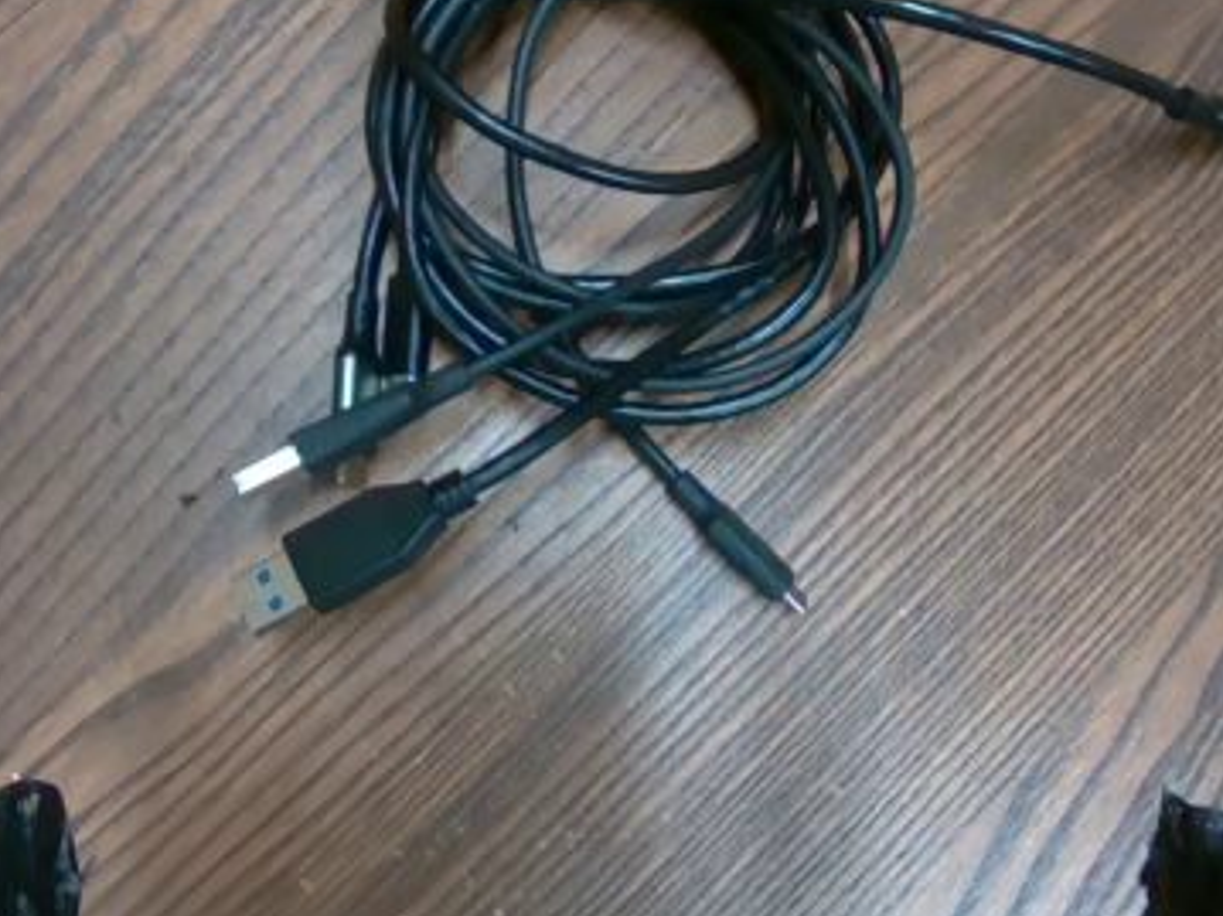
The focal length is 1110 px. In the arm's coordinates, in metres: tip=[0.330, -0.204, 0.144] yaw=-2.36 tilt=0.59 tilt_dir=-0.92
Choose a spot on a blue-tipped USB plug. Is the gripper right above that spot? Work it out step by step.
Blue-tipped USB plug: at (338, 556)
Spot straight below the gripper: (564, 703)
Gap right in the picture: about -0.043 m
Gap up in the picture: about 0.029 m
Picture right, in the arm's axes = (cos(yaw), sin(yaw)) = (cos(-2.36), sin(-2.36)) = (-0.710, -0.704)
Picture up, in the arm's axes = (-sin(yaw), cos(yaw)) = (0.704, -0.710)
Move = gap right * picture right + gap up * picture up = -0.043 * (-0.710, -0.704) + 0.029 * (0.704, -0.710) = (0.051, 0.010) m
Goal = tip + move = (0.330, -0.204) + (0.051, 0.010) = (0.381, -0.194) m
Distance to move = sqrt(0.051^2 + 0.010^2) = 0.052 m
Lined up (within 0.02 m)? 0.052 >= 0.02, so no
